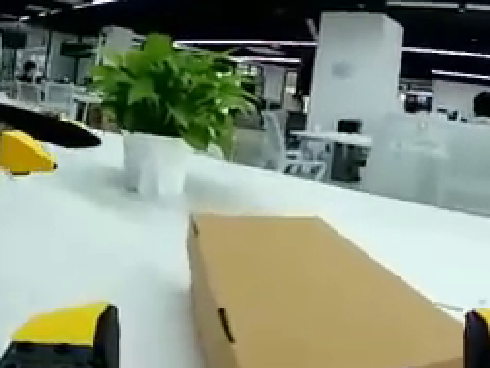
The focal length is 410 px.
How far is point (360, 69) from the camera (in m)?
5.011
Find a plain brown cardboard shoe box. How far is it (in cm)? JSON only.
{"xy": [333, 363], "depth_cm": 18.7}
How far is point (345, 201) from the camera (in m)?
0.998
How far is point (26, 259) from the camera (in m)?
0.416
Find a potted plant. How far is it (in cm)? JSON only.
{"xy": [174, 100], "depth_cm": 78.2}
